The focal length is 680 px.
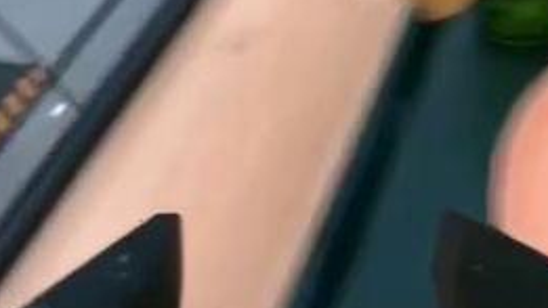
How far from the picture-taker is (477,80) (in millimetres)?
421

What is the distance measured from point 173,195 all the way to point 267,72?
4.51 inches

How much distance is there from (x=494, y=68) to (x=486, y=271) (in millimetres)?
361

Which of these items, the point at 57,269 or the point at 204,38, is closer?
the point at 57,269

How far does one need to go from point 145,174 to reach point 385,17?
0.200 metres

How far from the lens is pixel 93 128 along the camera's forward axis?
1.567ft

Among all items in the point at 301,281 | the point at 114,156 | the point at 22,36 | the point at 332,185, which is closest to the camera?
the point at 301,281

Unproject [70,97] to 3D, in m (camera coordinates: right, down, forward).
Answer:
(-0.607, -0.169, 1.996)

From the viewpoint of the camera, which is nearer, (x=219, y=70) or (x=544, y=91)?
(x=544, y=91)

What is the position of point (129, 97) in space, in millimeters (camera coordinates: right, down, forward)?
(-107, -42, 499)

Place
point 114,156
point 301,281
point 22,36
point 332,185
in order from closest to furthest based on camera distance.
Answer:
1. point 301,281
2. point 332,185
3. point 114,156
4. point 22,36

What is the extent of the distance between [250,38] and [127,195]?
0.154 m

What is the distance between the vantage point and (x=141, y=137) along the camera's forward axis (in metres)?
0.475

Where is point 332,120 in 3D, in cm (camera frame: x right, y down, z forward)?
(3.7, -2.2, 43.5)

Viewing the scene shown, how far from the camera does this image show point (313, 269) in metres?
0.347

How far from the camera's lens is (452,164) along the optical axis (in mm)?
388

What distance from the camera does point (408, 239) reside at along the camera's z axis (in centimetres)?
36.6

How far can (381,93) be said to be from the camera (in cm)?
41.1

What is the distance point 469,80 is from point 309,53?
0.115 m

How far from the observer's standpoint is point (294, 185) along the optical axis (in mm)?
410

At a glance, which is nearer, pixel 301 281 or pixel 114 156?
pixel 301 281

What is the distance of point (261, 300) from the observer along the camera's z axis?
36.8 cm

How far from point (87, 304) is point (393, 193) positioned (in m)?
0.325
